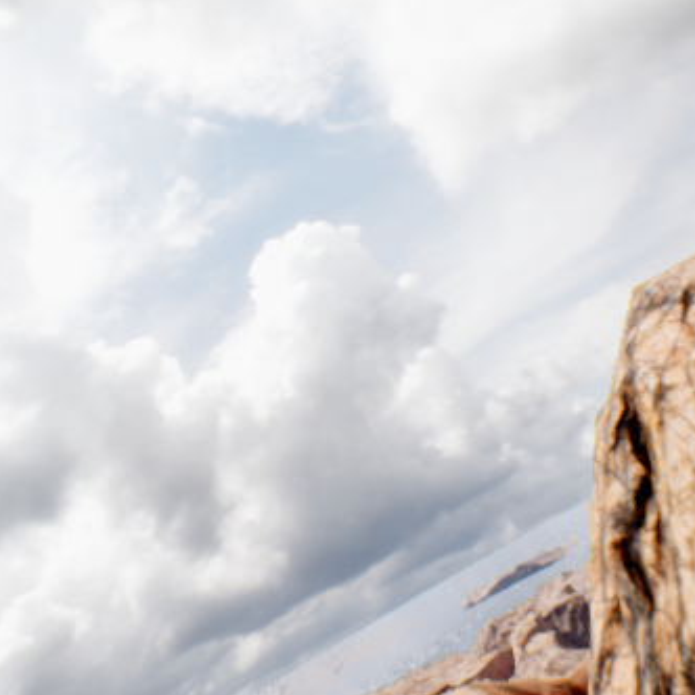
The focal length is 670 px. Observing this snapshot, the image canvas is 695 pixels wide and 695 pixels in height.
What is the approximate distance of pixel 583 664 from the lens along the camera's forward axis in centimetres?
2517

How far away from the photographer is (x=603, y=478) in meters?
16.5

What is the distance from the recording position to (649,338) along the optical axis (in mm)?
15243

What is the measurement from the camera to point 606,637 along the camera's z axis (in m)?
16.8

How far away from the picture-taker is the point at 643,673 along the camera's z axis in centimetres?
1525

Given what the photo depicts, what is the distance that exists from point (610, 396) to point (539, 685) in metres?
11.2

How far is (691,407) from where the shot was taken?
44.3ft

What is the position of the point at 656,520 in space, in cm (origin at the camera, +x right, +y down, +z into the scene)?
(559, 296, 1501)

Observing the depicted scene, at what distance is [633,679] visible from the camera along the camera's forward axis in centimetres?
1563

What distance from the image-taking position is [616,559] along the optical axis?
621 inches

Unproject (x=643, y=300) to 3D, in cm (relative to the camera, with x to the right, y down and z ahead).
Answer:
(627, -136, 1634)

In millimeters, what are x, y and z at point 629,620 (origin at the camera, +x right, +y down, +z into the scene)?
(5242, 5051, 15874)

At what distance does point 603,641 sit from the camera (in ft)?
55.4
